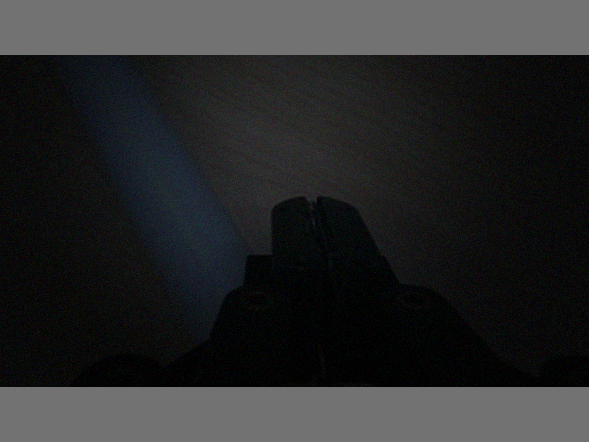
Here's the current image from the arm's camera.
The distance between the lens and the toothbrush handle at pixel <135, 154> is 5 in.
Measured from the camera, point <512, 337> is 5 in away.
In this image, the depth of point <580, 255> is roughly 5 in.
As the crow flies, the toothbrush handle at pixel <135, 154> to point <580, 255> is 5 in.
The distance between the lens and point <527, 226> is 5 in.
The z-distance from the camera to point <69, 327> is 5 in.
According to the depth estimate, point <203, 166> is 5 in from the camera.
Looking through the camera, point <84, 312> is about 5 in away.
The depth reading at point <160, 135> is 5 in.
